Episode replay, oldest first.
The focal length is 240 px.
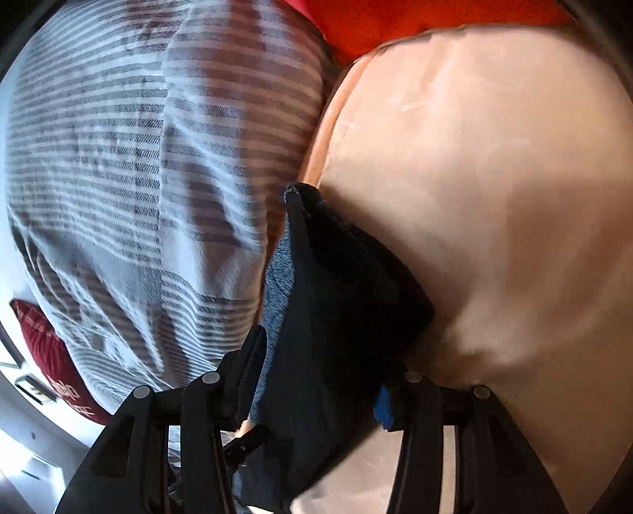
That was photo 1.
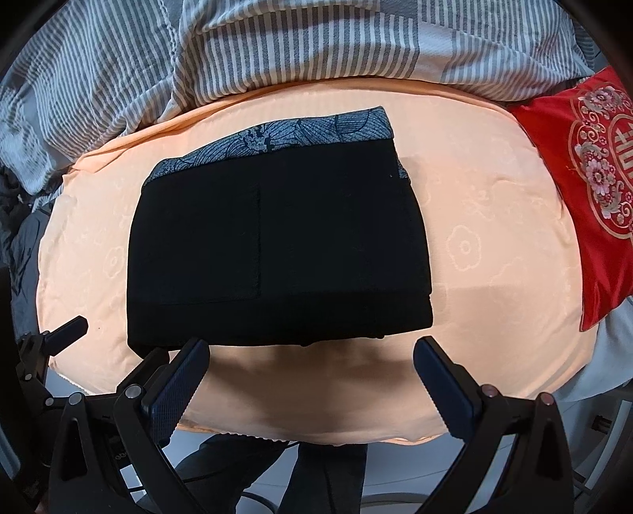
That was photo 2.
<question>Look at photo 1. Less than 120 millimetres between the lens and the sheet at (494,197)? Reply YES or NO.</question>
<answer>YES</answer>
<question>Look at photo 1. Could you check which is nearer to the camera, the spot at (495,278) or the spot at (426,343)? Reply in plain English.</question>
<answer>Looking at the spot at (495,278) and the spot at (426,343), what sits nearer the lens is the spot at (495,278).</answer>
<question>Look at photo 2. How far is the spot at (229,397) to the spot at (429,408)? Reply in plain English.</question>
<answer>The 3D distance between the spot at (229,397) and the spot at (429,408) comes to 205 millimetres.</answer>
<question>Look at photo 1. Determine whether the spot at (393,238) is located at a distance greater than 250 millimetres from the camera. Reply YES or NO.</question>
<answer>NO</answer>
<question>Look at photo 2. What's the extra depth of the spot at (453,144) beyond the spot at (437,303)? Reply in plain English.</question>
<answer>The additional distance from the camera to the spot at (453,144), beyond the spot at (437,303), is 46 millimetres.</answer>
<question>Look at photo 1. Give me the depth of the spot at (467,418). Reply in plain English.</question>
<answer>The spot at (467,418) is at a depth of 57 millimetres.</answer>
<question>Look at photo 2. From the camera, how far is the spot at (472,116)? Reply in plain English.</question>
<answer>The distance between the camera and the spot at (472,116) comes out to 274 millimetres.</answer>
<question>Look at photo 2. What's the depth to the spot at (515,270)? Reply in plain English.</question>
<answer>The range from the camera to the spot at (515,270) is 211 millimetres.</answer>
